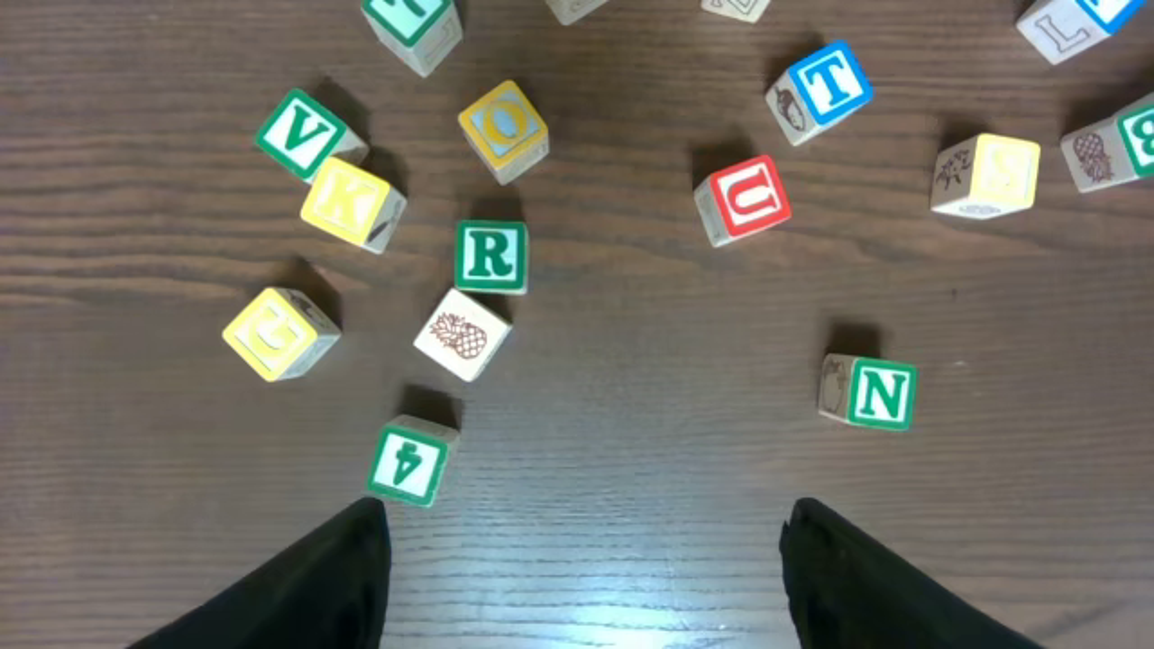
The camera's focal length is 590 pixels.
After rotating this photo by 180 degrees, is the yellow-edged block near column 354, row 206 to the left or right of the red-faced block near column 743, row 201? Right.
Swiping on a touchscreen showing this image from the red-faced block near column 743, row 201 straight over to the pineapple block near column 462, row 334, would the swipe go left or right? Left.
Would it be a mistake to describe the pineapple block near column 462, row 334 as being to the right of the wooden block near column 282, row 332 in this photo? No.
If this photo were printed as a transparency, would the wooden block near column 282, row 332 appear on the right or left when viewed face-down? Right.
